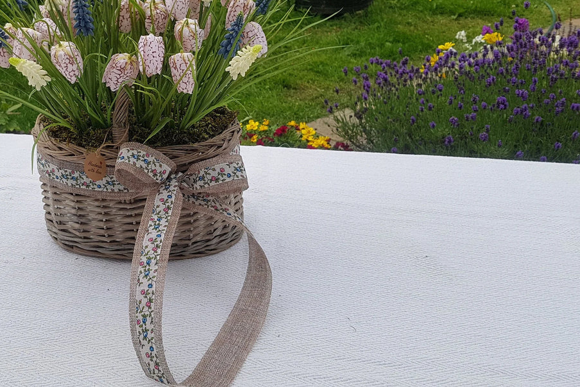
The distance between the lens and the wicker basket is 4.2 feet.
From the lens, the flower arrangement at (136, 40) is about 4.1 feet away.
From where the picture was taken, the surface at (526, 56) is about 6.0 feet away.
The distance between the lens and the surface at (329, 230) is 4.3 feet.
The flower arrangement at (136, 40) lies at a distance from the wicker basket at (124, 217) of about 0.7 feet.
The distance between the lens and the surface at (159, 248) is 4.0 feet.
